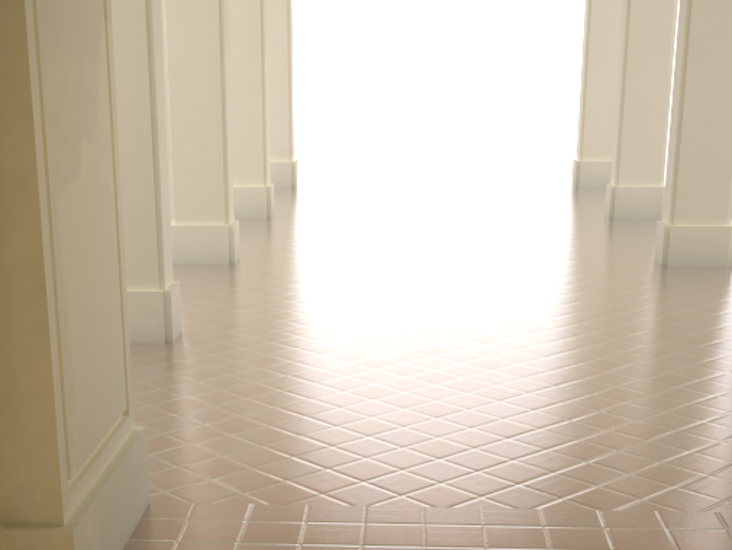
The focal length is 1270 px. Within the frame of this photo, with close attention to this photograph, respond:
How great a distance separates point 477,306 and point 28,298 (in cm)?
719

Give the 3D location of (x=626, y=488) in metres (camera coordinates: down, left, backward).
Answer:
(1.15, -1.41, -6.84)

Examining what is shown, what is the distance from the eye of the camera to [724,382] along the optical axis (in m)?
9.08

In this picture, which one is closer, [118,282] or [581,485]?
[118,282]

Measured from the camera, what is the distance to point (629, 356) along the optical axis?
9845 mm

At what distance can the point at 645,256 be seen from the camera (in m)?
14.6

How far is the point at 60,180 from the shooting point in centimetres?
515

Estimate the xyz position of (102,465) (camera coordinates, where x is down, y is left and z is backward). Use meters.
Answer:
(0.87, 1.22, -5.76)

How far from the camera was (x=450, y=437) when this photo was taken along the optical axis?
25.4ft

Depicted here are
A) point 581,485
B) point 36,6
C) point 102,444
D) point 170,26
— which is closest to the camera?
point 36,6

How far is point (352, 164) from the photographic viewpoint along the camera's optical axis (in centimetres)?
2566

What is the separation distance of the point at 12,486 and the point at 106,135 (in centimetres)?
176

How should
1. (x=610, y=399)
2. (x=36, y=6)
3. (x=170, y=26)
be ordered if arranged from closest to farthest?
(x=36, y=6) → (x=610, y=399) → (x=170, y=26)

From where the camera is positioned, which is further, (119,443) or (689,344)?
(689,344)

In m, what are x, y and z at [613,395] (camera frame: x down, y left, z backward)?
(0.82, -1.69, -8.72)

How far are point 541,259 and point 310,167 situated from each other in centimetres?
1130

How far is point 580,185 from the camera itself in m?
21.4

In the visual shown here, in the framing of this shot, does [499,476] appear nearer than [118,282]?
No

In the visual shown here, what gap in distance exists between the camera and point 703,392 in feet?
28.9

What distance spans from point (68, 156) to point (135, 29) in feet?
15.8

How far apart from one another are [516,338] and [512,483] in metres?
3.61

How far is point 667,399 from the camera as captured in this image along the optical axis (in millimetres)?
8615

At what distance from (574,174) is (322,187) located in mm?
4153
